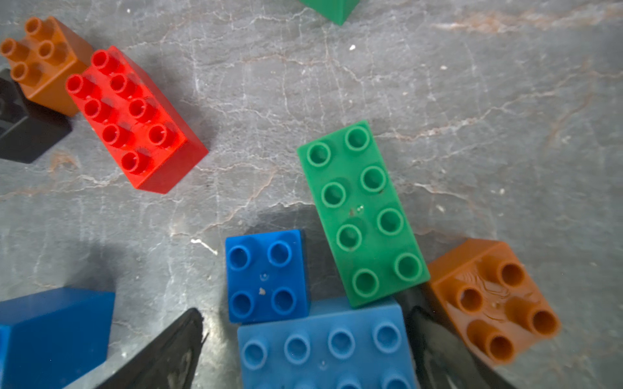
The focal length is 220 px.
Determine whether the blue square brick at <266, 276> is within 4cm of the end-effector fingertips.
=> yes
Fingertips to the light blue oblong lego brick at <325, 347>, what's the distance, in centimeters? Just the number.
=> 1.7
